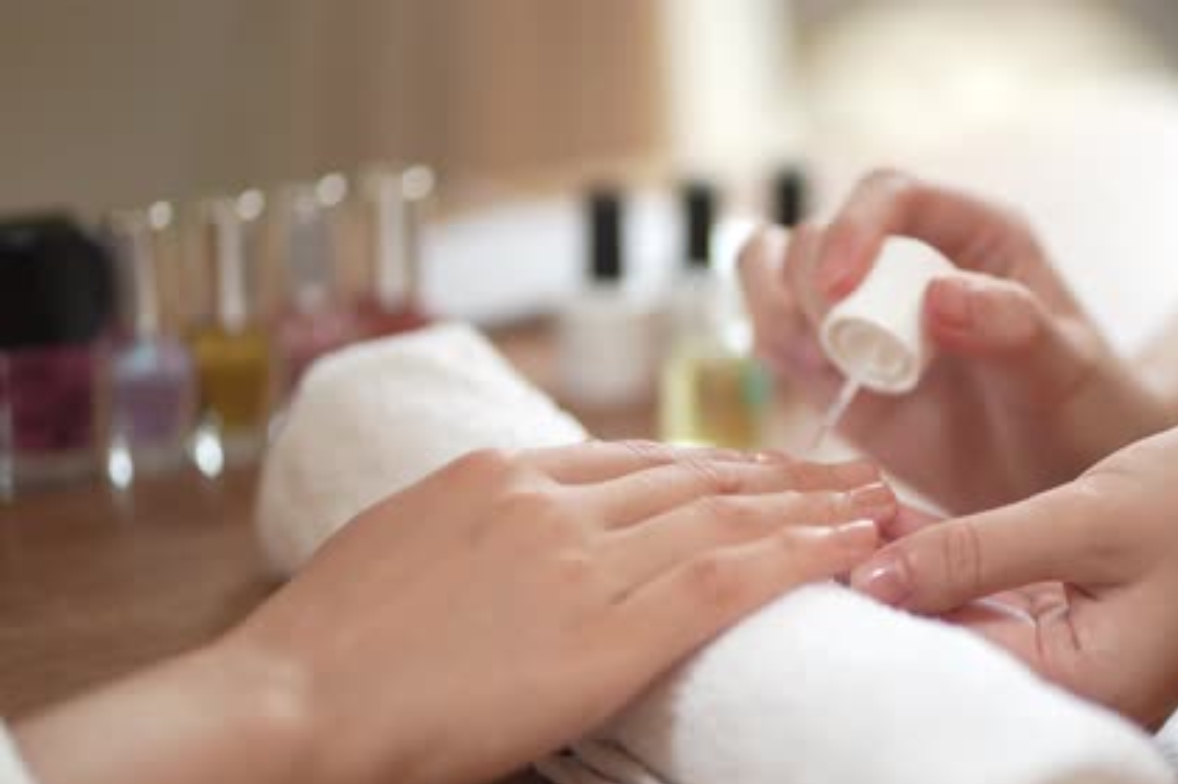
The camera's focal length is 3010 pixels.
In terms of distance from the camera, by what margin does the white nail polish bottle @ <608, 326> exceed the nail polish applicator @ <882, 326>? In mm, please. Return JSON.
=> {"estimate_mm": 225}
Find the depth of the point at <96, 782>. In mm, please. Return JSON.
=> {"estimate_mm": 577}
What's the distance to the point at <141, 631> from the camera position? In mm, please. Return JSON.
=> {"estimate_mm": 744}
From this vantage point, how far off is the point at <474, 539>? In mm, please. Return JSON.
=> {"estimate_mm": 625}
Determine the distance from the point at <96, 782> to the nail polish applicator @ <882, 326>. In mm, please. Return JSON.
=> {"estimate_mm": 233}
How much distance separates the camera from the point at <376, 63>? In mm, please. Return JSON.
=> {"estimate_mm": 1259}
